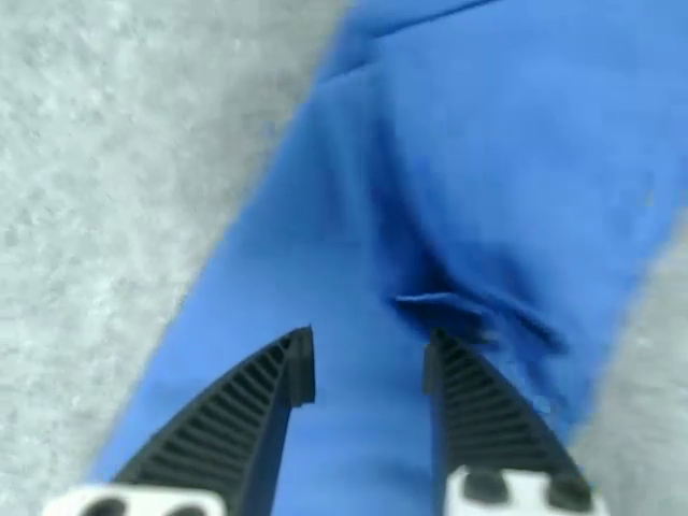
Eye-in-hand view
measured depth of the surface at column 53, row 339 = 20 cm
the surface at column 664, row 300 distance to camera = 15 cm
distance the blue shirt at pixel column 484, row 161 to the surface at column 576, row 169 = 3 cm
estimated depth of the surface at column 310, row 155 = 17 cm
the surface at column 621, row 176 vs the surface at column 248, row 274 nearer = The surface at column 621, row 176
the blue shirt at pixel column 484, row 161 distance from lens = 16 cm
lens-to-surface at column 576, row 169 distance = 15 cm
